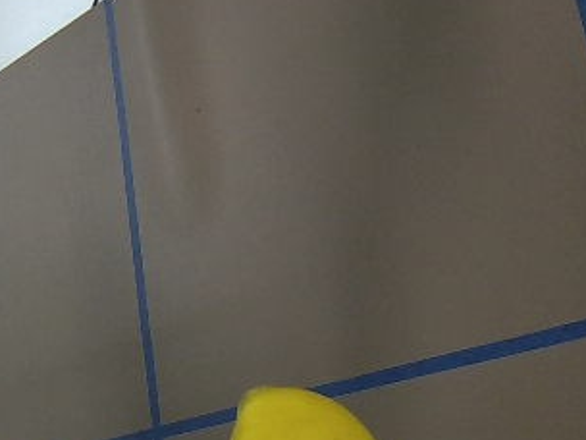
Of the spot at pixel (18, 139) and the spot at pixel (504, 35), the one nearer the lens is the spot at pixel (504, 35).
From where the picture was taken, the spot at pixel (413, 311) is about 58 cm away.
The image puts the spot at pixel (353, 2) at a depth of 65 cm.
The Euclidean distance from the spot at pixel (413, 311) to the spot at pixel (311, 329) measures 8 cm.
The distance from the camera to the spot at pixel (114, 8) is 82 cm.
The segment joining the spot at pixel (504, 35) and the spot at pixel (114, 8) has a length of 39 cm.
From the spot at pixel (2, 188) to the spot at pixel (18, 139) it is 5 cm.
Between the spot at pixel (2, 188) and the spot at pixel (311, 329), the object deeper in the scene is the spot at pixel (2, 188).
